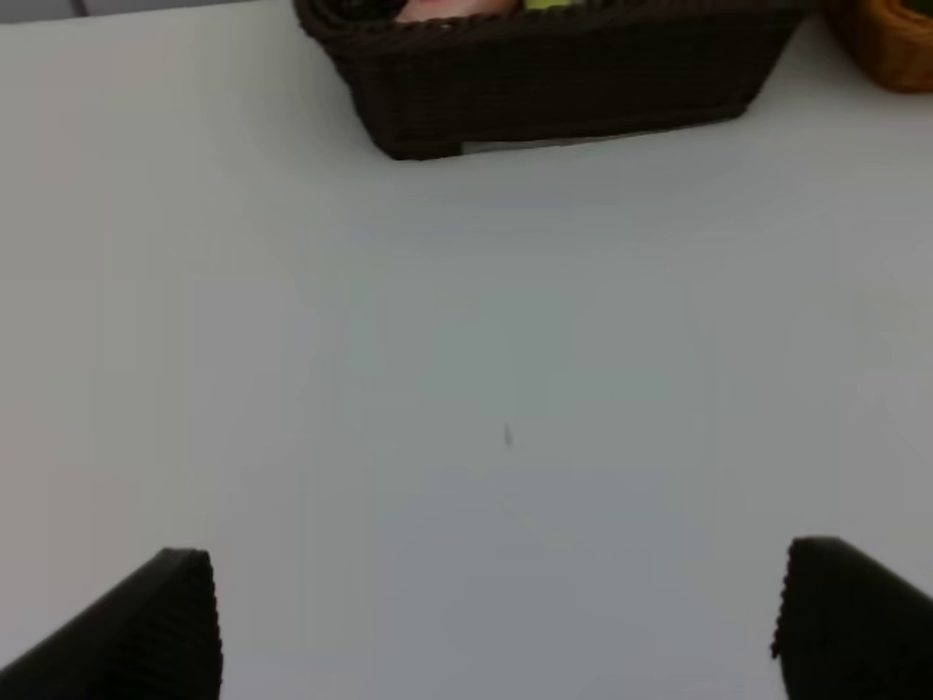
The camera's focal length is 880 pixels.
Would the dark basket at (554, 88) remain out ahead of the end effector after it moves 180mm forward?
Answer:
yes
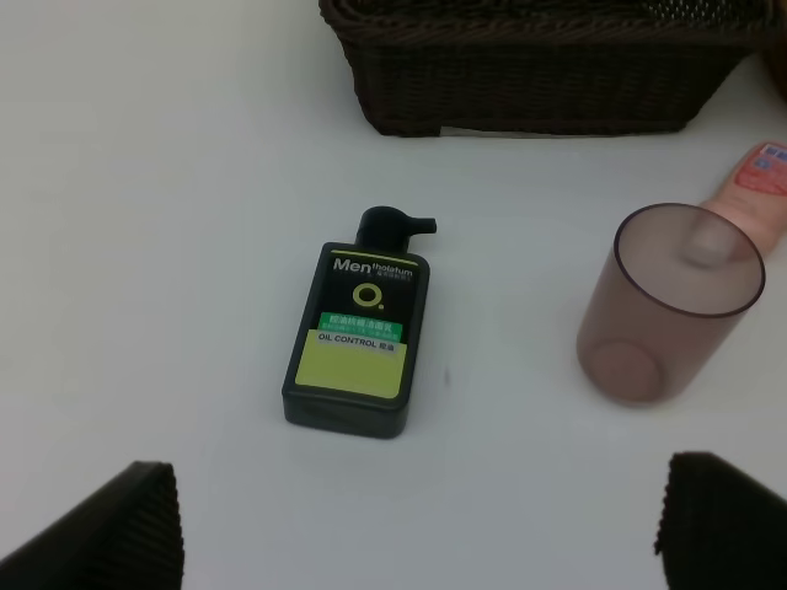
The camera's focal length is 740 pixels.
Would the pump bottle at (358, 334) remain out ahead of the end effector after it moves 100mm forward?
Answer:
yes
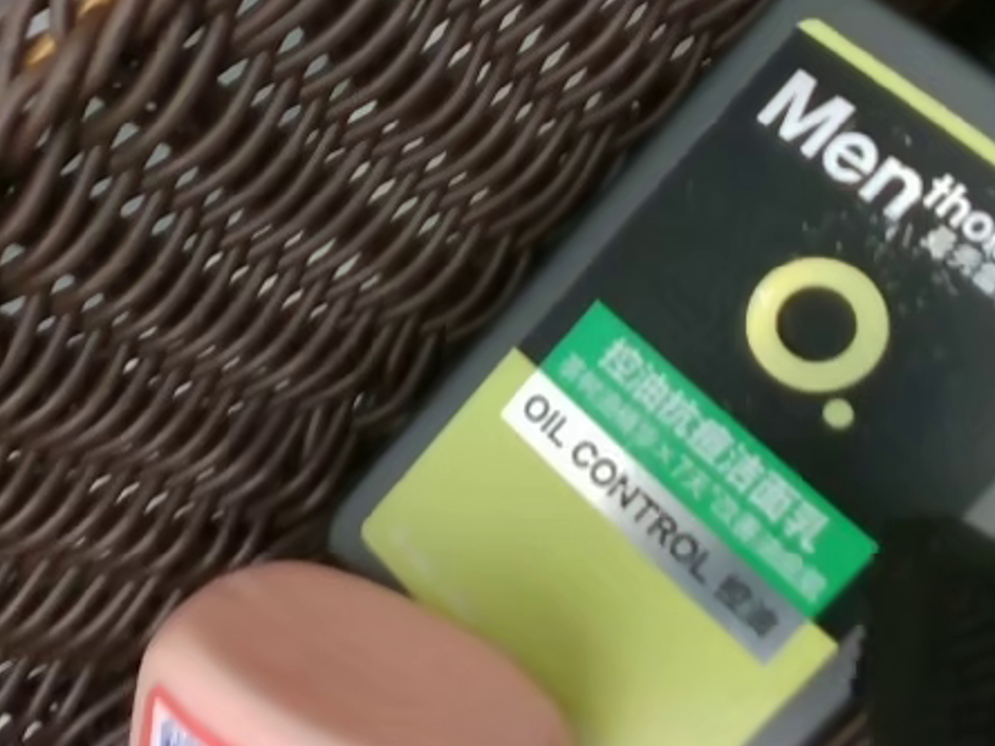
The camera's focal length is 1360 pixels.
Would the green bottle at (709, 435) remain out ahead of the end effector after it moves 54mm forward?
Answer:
no
